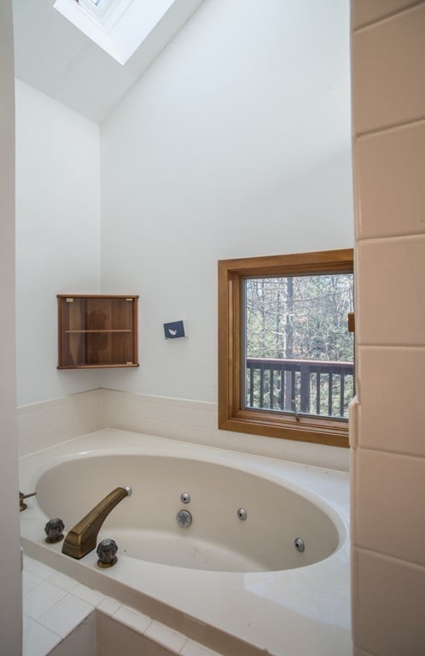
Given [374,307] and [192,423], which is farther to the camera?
[192,423]

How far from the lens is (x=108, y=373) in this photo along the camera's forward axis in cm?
242

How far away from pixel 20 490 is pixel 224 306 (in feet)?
4.57

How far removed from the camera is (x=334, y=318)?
6.16ft

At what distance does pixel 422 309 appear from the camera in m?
0.42

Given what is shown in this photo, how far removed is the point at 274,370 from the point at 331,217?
92cm

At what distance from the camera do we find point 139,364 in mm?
2303

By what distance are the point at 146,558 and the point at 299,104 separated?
100 inches

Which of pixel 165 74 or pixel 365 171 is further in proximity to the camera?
pixel 165 74

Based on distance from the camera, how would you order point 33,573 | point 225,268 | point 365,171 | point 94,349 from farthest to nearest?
point 94,349 > point 225,268 > point 33,573 > point 365,171

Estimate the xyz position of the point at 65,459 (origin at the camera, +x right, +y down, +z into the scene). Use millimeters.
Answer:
(-854, 765, 1927)

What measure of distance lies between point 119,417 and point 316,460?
4.51 ft

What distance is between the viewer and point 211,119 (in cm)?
203

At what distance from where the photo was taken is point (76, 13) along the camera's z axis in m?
1.83

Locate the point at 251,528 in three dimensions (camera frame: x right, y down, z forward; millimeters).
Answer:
(204, 1050, 1743)

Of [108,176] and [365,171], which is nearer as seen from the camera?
[365,171]

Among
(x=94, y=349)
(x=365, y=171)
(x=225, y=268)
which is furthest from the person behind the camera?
(x=94, y=349)

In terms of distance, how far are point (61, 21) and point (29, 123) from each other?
0.54m

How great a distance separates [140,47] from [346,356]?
7.38 feet

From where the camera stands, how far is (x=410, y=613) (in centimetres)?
43

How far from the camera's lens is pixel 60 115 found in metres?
2.14

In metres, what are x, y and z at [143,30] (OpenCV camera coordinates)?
(-0.41, -1.79, 2.00)

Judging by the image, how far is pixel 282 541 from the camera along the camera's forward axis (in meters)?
1.63
